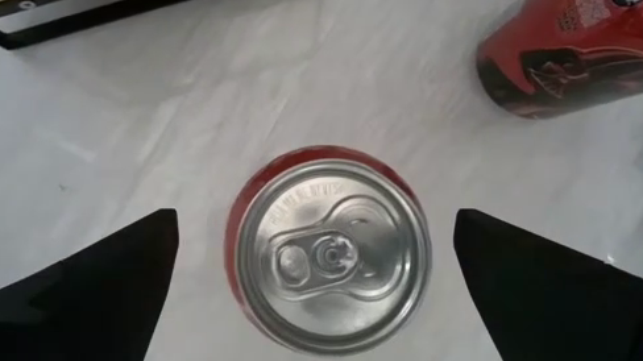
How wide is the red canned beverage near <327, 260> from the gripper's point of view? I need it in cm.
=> 5.6 centimetres.
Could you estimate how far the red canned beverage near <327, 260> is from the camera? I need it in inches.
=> 4.6 inches.
